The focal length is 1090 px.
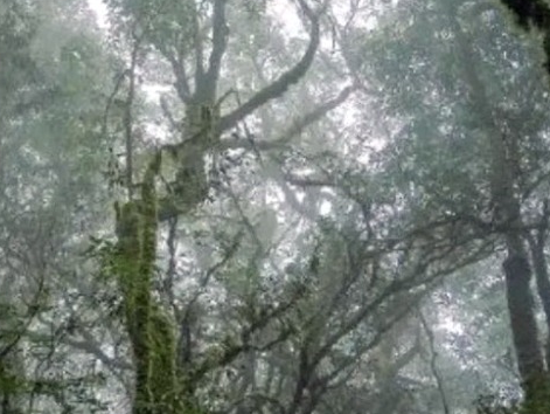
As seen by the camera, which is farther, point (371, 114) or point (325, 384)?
point (371, 114)

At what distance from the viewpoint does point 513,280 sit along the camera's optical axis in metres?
17.5

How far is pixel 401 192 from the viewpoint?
66.9 feet

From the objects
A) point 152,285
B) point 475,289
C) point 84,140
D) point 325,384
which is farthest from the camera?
point 475,289

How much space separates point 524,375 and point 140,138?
7705 millimetres

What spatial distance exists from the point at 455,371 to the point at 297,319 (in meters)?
18.4

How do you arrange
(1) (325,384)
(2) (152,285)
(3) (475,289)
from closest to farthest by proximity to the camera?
1. (2) (152,285)
2. (1) (325,384)
3. (3) (475,289)

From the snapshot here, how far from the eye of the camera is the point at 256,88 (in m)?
28.3

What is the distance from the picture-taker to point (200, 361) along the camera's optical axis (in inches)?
494

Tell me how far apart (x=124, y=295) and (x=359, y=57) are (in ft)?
52.9

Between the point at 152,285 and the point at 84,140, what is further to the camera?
the point at 84,140

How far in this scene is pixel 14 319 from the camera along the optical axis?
10.2 m

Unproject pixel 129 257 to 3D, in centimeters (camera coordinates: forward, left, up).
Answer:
(997, 134, -47)

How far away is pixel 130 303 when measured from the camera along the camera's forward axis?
9588 millimetres

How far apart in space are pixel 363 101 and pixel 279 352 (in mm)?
10904

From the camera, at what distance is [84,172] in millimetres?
20170

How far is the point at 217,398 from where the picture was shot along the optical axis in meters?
12.4

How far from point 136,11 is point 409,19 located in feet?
21.1

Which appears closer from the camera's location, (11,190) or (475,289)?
(11,190)

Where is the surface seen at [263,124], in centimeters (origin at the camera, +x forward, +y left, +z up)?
(2955, 33, 221)

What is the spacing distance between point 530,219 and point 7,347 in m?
14.0

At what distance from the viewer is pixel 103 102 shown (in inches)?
952

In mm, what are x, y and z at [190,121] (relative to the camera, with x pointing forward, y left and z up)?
(15535, 1196, 1220)
